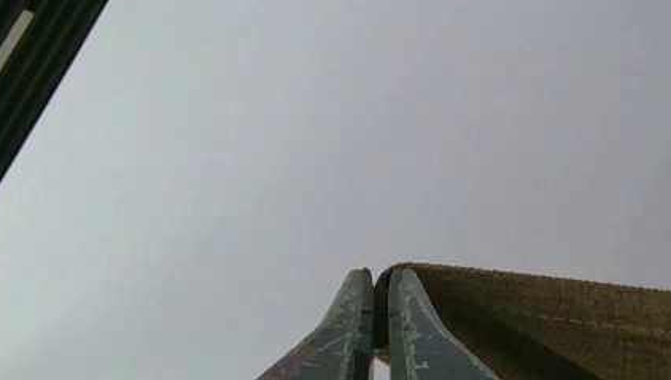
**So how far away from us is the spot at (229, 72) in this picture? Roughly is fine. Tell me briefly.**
Depth: 790 mm.

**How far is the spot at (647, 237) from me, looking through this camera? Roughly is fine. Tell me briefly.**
It's roughly 788 mm from the lens.

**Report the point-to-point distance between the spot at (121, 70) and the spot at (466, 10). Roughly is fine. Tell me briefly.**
I'd say 395 mm.

